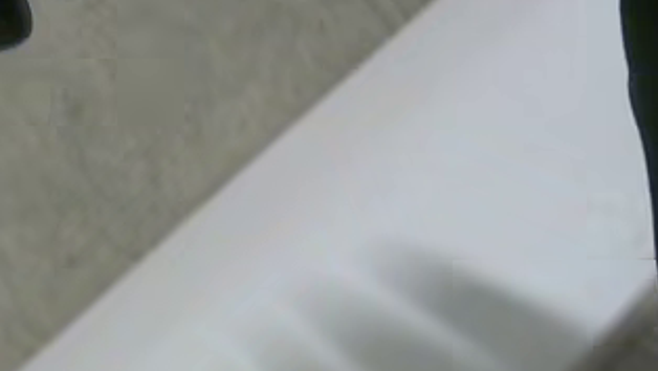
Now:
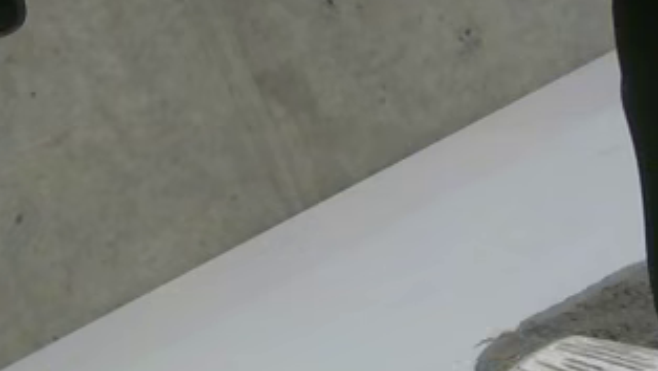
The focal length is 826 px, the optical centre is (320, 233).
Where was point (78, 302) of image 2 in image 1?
[166, 197]
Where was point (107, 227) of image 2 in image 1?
[177, 99]
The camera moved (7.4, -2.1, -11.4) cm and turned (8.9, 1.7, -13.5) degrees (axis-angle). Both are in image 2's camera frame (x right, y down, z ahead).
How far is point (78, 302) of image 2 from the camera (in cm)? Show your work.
Match in image 1: (166, 197)
Lens distortion: small
Without the rotation = (166, 197) rotated by (-8.9, -1.7, 13.5) degrees = (138, 286)
Shift in x = 138 − 78 = 60 px
Pixels from centre = 138 − 320 = -182 px
Depth = (focal length × move right − pixels from centre × move ahead) / shift = (826 × 7.4 − (-182) × (-11.4)) / 60 = (6112.4 − 2074.8) / 60 = 4037.6 / 60 = 67.3 cm
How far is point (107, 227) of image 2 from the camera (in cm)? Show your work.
Match in image 1: (177, 99)
Lens distortion: small
Without the rotation = (177, 99) rotated by (-8.9, -1.7, 13.5) degrees = (174, 195)
Shift in x = 174 − 107 = 67 px
Pixels from centre = 174 − 320 = -146 px
Depth = (focal length × move right − pixels from centre × move ahead) / shift = (826 × 7.4 − (-146) × (-11.4)) / 67 = (6112.4 − 1664.4) / 67 = 4448 / 67 = 66.4 cm
